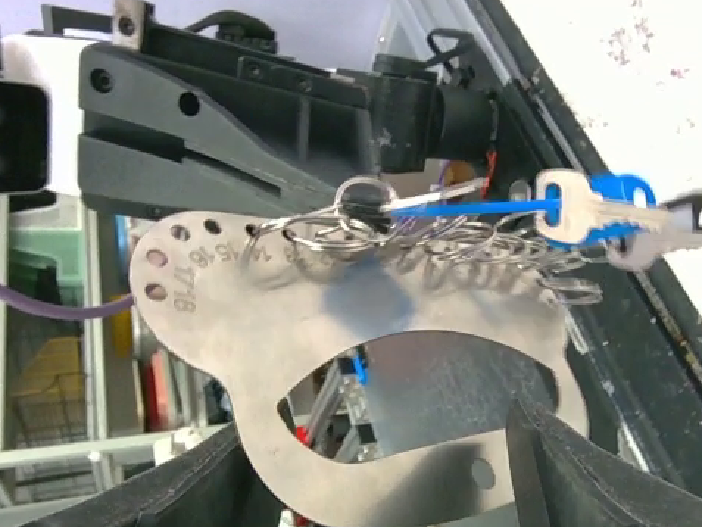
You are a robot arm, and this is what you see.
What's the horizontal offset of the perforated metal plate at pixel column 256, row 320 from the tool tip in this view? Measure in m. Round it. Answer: Left: 0.03 m.
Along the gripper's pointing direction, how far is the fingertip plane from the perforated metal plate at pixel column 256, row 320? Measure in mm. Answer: 14 mm.
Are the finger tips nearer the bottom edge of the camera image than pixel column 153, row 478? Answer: No.
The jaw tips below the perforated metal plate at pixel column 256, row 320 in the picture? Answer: Yes.
